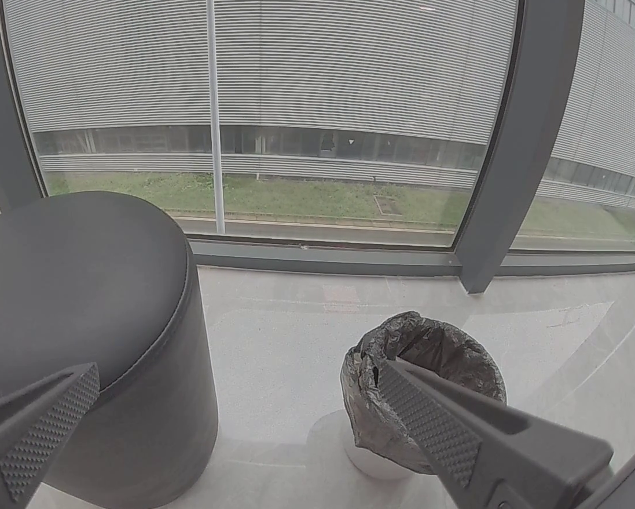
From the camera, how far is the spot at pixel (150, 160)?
70.8 centimeters
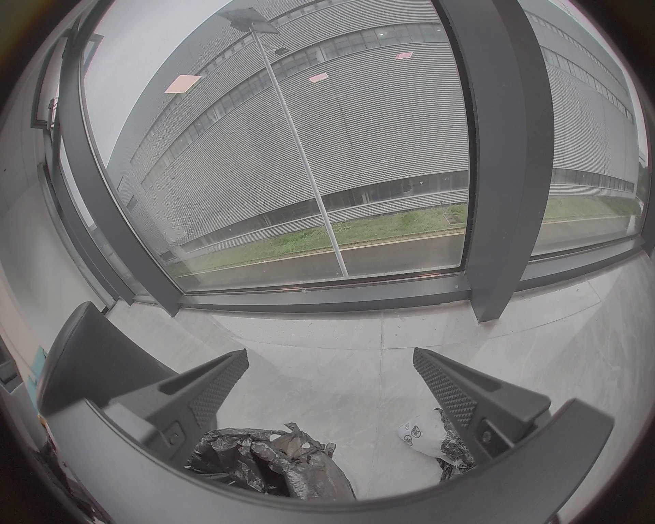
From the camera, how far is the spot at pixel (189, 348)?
60.7 centimeters
